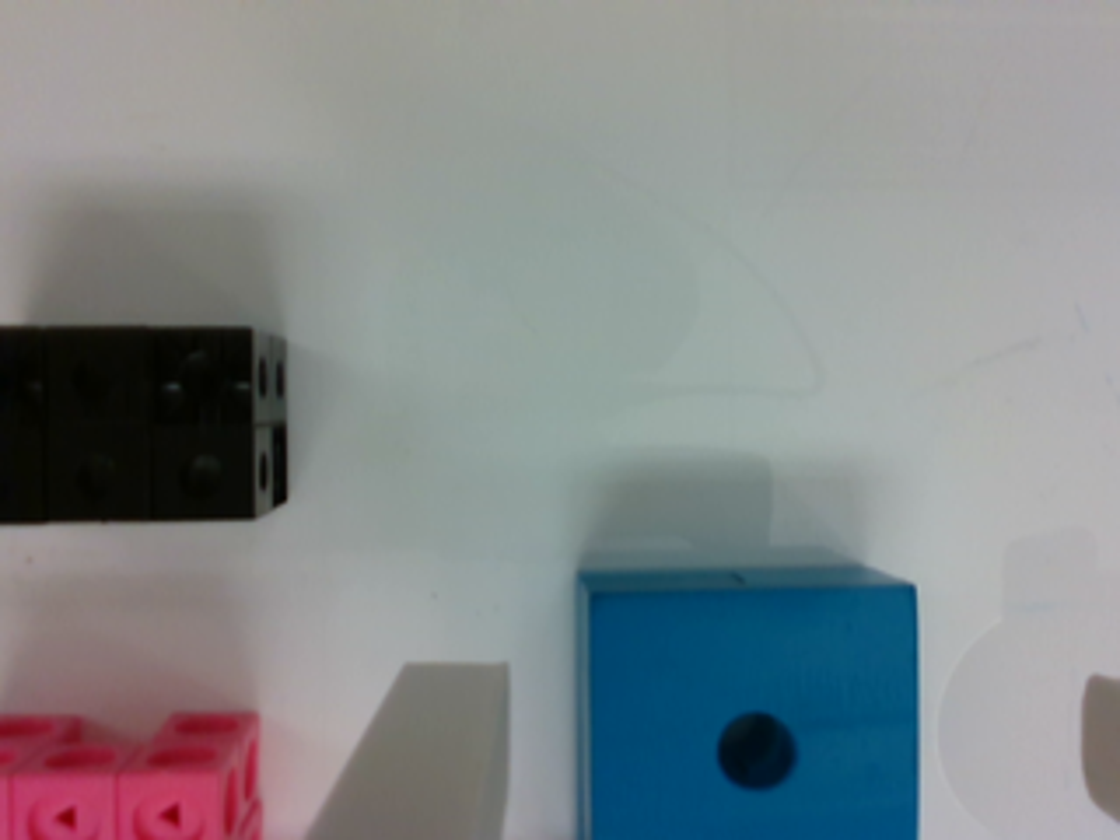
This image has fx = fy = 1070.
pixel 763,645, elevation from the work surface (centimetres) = 3
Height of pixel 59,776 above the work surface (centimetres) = 4
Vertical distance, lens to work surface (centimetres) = 25
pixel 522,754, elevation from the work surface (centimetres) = 0
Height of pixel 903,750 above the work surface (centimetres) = 3
